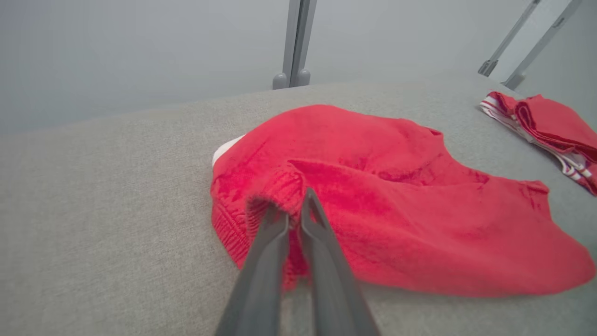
<question>Give me the depth of the grey post seen at (x=295, y=41). (in centimeters)</question>
<answer>57.6</answer>
<question>Tell me if the point at (x=395, y=122) is beyond 30 centimetres from the camera.</question>
<answer>Nope.</answer>
<question>The point at (x=206, y=109) vs the point at (x=327, y=144), which is nearer the lens?</question>
<answer>point at (x=327, y=144)</answer>
<question>the depth at the point at (x=78, y=276) (centimeters)?</question>
<answer>13.9</answer>
